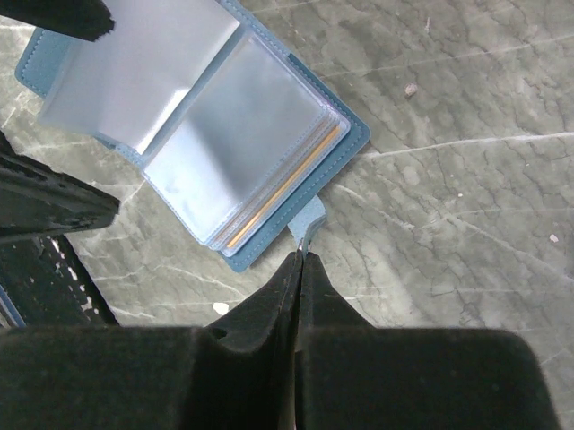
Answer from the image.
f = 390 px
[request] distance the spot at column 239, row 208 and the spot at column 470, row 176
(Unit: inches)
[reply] approx 4.5in
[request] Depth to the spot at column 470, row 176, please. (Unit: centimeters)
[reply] 18.0cm from the camera.
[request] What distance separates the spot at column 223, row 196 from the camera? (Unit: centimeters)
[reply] Around 19.7cm.
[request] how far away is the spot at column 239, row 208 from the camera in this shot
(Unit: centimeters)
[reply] That's 19.5cm.
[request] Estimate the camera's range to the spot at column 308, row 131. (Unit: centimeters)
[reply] I'd say 18.1cm.
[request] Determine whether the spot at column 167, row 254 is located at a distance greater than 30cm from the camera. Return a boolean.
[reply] false
